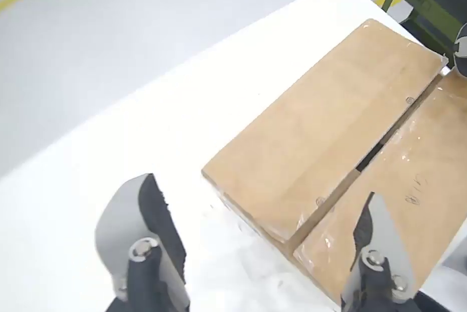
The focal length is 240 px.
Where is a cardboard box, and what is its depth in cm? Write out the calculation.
Location: (300, 173)
Opposite edges: (289, 88), (452, 236)
Size in pixels = sqrt((452 - 289)^2 + (236 - 88)^2) = 220 px
Actual size ≈ 24.0 cm
Depth = focal length * actual size / size in pixels = 240 * 24.0 / 220 = 26.2 cm
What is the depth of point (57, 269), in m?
0.376
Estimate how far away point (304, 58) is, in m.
0.495
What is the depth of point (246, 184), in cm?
24.8
